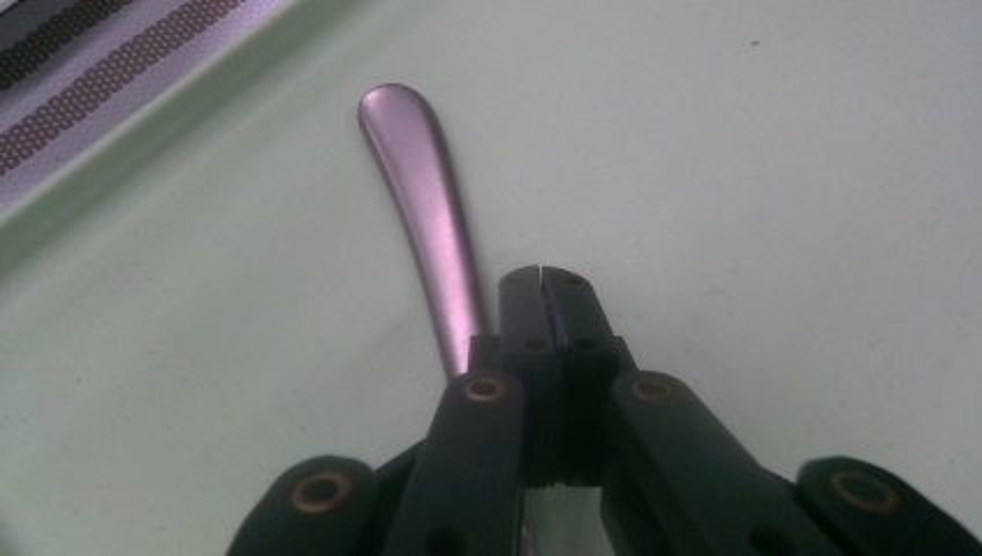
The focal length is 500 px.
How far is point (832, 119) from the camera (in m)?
0.135
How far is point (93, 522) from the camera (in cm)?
10.1
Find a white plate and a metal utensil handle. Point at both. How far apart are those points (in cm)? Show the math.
White plate: pixel (716, 151), depth: about 13.0 cm
Metal utensil handle: pixel (399, 126), depth: about 12.7 cm
Gap in the image plane: about 8.2 cm
Depth gap = 13.0 - 12.7 = 0.3 cm
Straight-line distance = sqrt(gap in the image plane^2 + depth gap^2) = sqrt(8.2^2 + 0.3^2) = 8.2 cm
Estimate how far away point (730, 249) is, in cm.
12.3
